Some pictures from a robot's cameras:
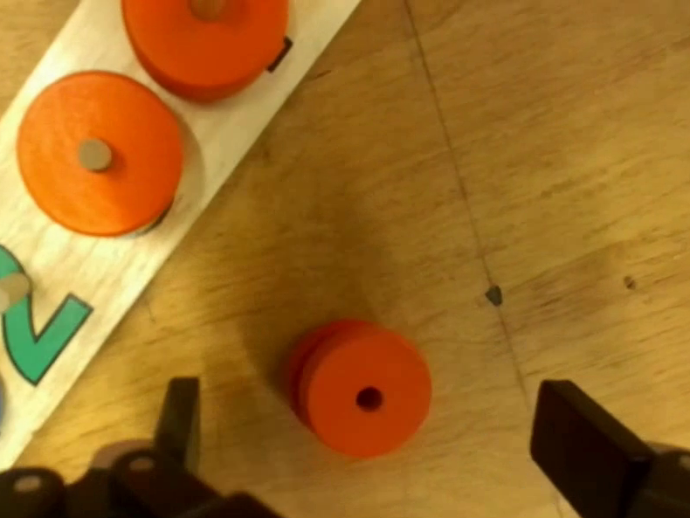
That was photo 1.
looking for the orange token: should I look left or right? left
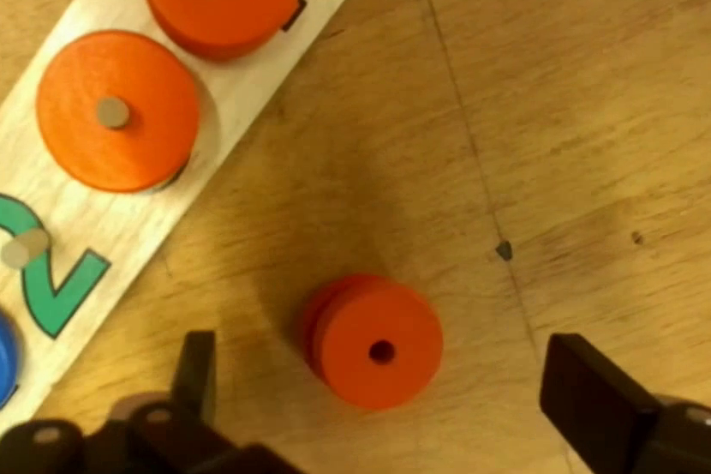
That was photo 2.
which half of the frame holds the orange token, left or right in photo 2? left
